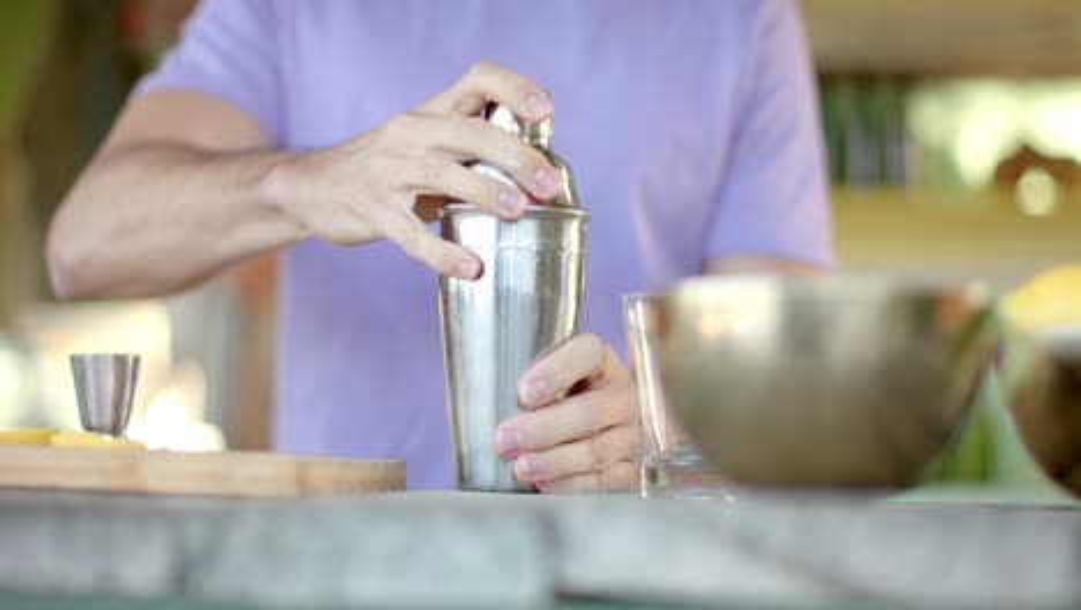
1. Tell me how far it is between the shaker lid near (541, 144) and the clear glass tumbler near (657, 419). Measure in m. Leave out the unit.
0.21
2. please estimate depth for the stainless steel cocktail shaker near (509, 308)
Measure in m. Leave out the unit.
1.50
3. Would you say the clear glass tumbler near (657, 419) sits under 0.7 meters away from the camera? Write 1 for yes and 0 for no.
0
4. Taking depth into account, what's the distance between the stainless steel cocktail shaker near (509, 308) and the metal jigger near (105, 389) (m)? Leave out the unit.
0.28
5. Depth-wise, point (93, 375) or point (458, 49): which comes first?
point (93, 375)
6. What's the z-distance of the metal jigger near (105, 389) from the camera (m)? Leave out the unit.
1.59
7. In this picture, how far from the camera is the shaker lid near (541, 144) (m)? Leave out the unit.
1.57
